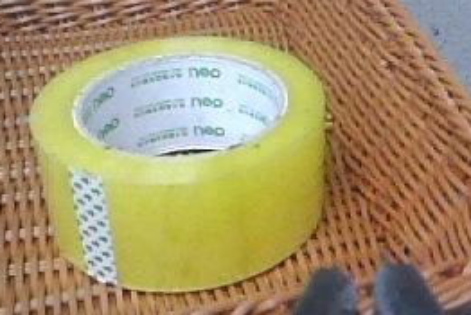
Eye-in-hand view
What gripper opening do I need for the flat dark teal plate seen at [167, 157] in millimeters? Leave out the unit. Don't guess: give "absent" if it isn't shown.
absent
